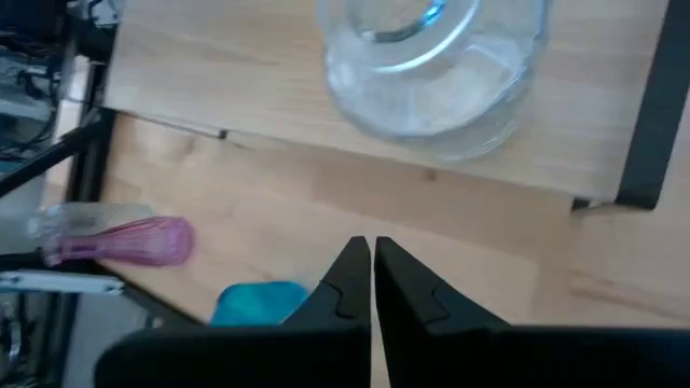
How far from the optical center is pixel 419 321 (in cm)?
6.6

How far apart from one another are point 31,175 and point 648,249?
706 millimetres

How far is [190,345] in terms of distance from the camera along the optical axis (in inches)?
1.38

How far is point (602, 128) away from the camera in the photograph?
0.151 meters

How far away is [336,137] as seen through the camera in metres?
0.214

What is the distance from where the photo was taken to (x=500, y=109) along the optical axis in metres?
0.161

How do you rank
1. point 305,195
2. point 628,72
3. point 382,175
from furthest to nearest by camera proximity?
point 305,195 → point 382,175 → point 628,72

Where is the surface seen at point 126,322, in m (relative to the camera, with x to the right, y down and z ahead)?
(-0.328, 0.198, 0.525)

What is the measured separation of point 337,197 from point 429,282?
0.306 m

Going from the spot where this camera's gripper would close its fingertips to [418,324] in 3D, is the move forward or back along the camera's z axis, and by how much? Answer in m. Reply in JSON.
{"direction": "back", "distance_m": 0.042}

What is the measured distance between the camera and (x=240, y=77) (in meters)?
0.255

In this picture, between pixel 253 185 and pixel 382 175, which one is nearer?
pixel 382 175

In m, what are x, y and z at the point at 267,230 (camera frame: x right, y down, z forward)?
(-0.090, 0.045, 0.419)

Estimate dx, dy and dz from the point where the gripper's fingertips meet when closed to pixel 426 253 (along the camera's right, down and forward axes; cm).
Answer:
(6.7, 3.9, 21.9)

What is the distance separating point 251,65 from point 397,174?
0.169 metres

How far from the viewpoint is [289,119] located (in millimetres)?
231

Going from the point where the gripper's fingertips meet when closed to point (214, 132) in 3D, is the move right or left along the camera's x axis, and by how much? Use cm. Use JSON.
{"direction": "left", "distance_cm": 11.4}

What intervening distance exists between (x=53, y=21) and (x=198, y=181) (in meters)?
0.298

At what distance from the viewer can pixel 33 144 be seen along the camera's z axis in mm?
2136

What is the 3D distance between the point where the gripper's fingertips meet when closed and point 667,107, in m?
0.105

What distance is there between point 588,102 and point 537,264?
6.73 inches

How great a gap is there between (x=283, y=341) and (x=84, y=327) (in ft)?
2.337

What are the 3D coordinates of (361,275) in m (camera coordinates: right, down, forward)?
(0.004, 0.018, 0.075)

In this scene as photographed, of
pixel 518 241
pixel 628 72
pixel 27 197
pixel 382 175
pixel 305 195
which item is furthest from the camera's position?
pixel 27 197

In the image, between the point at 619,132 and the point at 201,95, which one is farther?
the point at 201,95

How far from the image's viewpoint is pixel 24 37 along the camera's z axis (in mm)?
455

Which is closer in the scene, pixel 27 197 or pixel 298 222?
pixel 298 222
